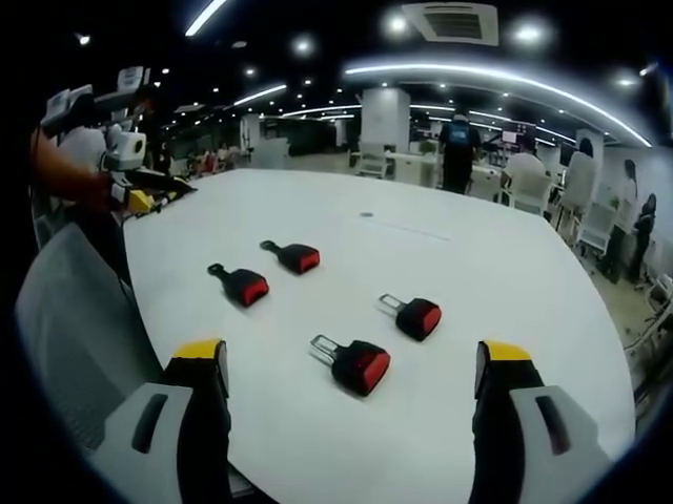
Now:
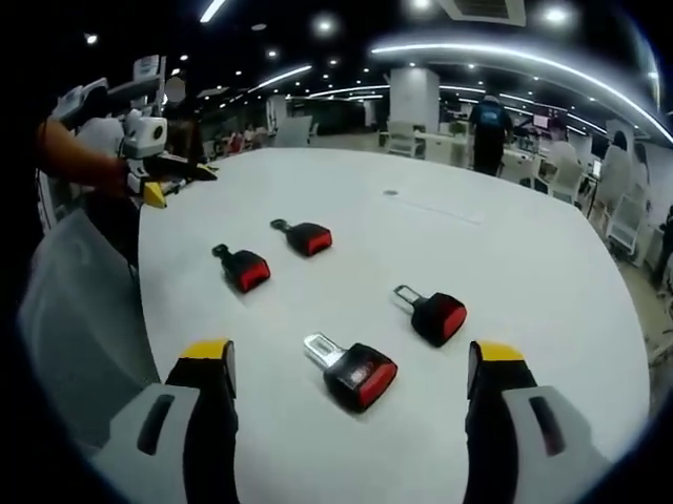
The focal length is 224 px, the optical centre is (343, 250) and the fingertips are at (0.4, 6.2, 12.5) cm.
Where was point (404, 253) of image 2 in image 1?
[383, 268]
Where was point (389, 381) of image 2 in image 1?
[385, 369]
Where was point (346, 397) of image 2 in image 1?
[352, 383]
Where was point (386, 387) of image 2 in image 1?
[383, 374]
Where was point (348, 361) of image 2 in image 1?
[350, 355]
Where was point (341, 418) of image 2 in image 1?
[348, 402]
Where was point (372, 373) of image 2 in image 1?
[372, 362]
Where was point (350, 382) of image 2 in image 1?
[354, 371]
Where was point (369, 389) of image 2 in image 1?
[371, 375]
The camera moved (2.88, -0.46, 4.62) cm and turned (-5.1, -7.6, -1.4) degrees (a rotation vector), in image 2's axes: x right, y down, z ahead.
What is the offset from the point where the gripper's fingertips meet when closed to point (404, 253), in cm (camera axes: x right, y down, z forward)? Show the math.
In image 1: (383, 268)
Lens distortion: too large to triangulate
Depth ~ 34.9 cm
Right of the camera ~ 9.7 cm
Down from the camera ~ 0.5 cm
Offset = (right, down, depth) - fingertips = (9.7, 0.5, 34.9) - (0.4, 6.2, 12.5) = (9.3, -5.7, 22.4) cm
Between the fingers? no
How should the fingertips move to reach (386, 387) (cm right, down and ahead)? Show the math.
In image 1: (383, 374)
Lens distortion: too large to triangulate
Depth ~ 16.2 cm
Right of the camera ~ 3.7 cm
Down from the camera ~ 11.8 cm
Offset = (right, down, depth) - fingertips = (3.7, 11.8, 16.2) - (0.4, 6.2, 12.5) = (3.3, 5.6, 3.7) cm
Between the fingers? no
